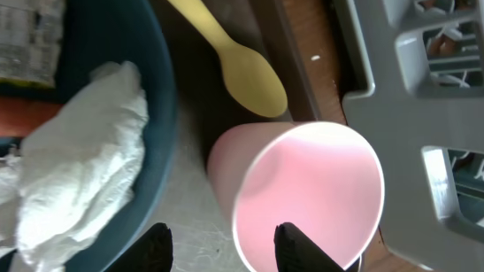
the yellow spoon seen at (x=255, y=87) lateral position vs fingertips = Right by 23 millimeters
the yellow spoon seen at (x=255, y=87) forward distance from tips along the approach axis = 113 millimeters
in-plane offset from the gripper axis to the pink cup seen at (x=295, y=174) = Right by 48 millimeters, then down by 30 millimeters
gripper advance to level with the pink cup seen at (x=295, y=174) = 82 millimeters
